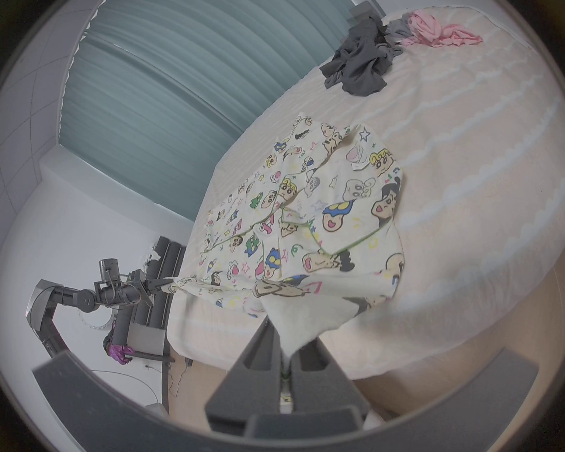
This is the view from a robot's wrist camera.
Q1. For my depth test, please say which of the spot at pixel x=267, y=83 and the spot at pixel x=265, y=180 is the farther object. Reply in plain English.
A1. Of the spot at pixel x=267, y=83 and the spot at pixel x=265, y=180, the more remote from the camera is the spot at pixel x=267, y=83.

Q2. How far from the camera would you say the spot at pixel x=305, y=208 is? Reply in plain English.
A2. The distance between the camera and the spot at pixel x=305, y=208 comes out to 25 centimeters.

Q3. Check whether the distance from the camera to the spot at pixel x=257, y=191 exceeds 20 centimeters. Reply YES or NO.
A3. YES.

Q4. Depth estimate for the spot at pixel x=370, y=279, please. Reply in plain English.
A4. Relative to the camera, the spot at pixel x=370, y=279 sits at a depth of 13 centimeters.

Q5. For this image, determine the depth of the spot at pixel x=152, y=236. Reply in plain English.
A5. The distance between the lens and the spot at pixel x=152, y=236 is 185 centimeters.

Q6. How far off is the spot at pixel x=309, y=130 from whoever took this picture? Reply in plain English.
A6. The spot at pixel x=309, y=130 has a depth from the camera of 36 centimeters.

